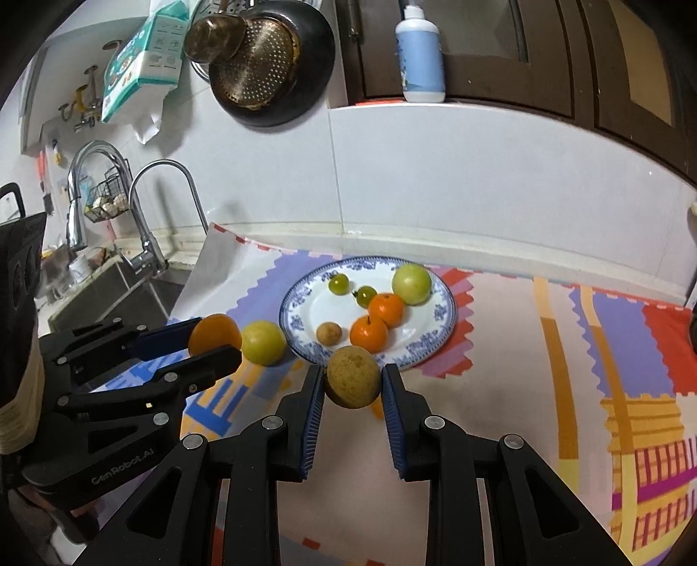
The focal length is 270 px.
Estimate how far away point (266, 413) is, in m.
0.232
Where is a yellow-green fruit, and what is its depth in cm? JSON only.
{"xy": [262, 342], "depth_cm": 25.8}
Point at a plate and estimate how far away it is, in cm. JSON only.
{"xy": [442, 320], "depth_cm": 29.3}
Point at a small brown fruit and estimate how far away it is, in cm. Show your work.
Position in the image: (328, 333)
Edge pixels: (315, 334), (342, 334)
Size in pixels = 342 - 315 = 27 px
Actual size ~ 2.9 cm
Depth = focal length * actual size / size in pixels = 270 * 2.9 / 27 = 29.0 cm
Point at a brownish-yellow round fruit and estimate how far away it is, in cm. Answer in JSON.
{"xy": [353, 377], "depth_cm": 10.6}
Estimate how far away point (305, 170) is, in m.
0.384
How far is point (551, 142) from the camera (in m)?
0.227
